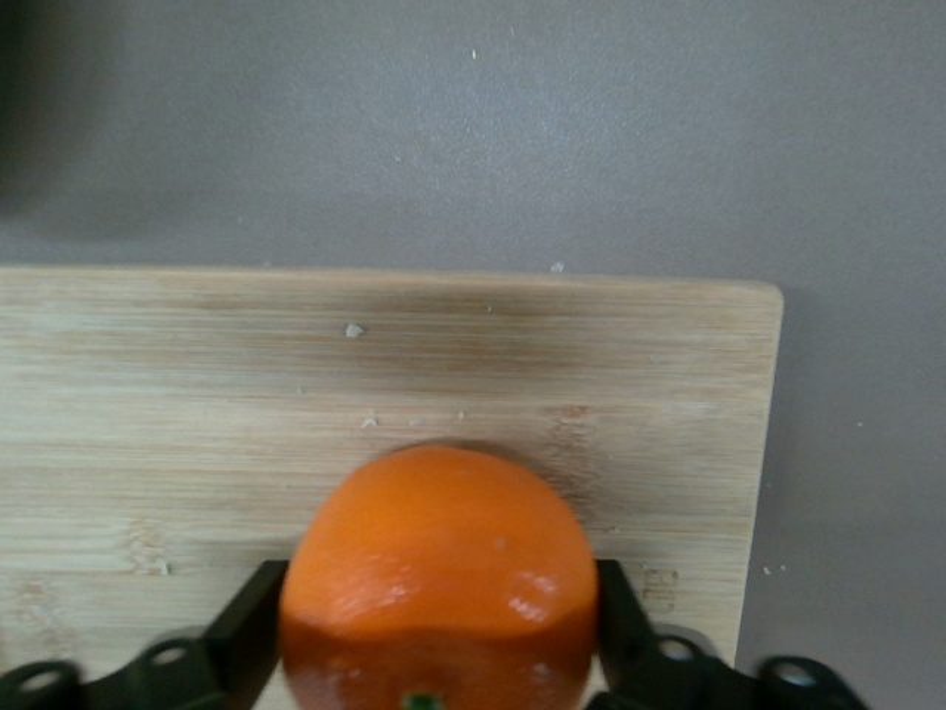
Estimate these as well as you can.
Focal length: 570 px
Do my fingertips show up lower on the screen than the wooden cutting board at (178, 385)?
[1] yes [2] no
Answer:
[1]
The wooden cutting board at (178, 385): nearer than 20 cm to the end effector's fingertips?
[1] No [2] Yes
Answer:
[2]
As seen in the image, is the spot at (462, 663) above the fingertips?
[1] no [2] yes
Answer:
[1]
